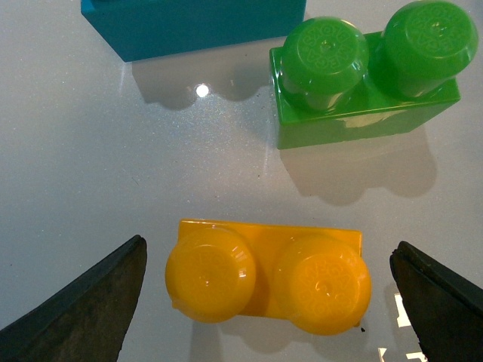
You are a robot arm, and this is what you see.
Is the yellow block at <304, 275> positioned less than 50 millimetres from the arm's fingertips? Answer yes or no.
yes
